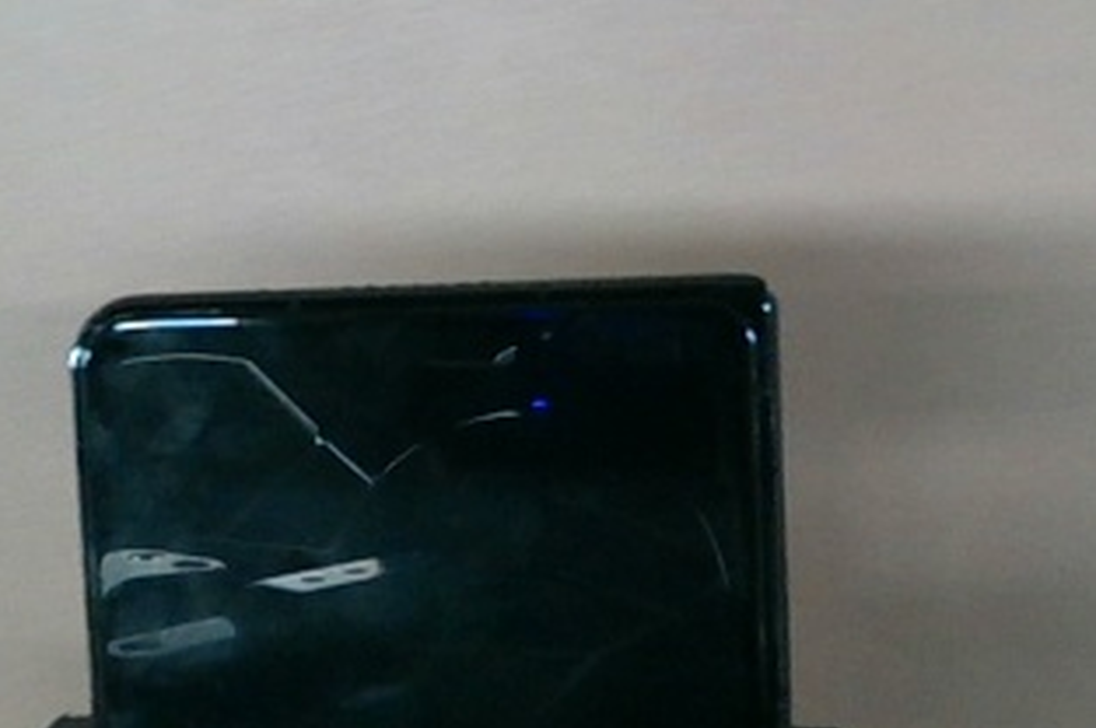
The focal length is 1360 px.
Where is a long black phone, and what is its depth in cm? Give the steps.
Location: (435, 572)
Edges: (96, 704), (782, 680)
Size in pixels = sqrt((782 - 96)^2 + (704 - 680)^2) = 686 px
True size ≈ 6.9 cm
Depth = focal length * true size / size in pixels = 1360 * 6.9 / 686 = 13.7 cm
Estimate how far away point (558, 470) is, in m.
0.133
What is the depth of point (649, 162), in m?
0.204
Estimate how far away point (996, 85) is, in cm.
20.1
